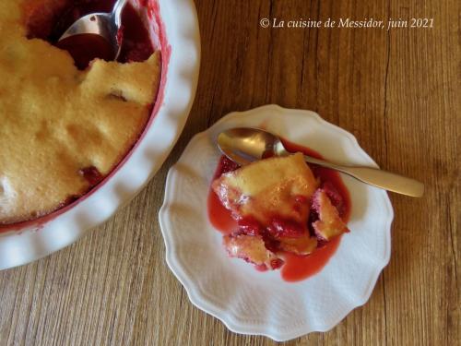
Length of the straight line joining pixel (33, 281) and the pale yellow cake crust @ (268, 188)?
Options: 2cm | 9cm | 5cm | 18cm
18cm
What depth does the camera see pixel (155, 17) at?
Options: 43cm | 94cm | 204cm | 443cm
43cm
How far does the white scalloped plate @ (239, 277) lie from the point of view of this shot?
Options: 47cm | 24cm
47cm
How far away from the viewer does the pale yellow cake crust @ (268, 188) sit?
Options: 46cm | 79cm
46cm
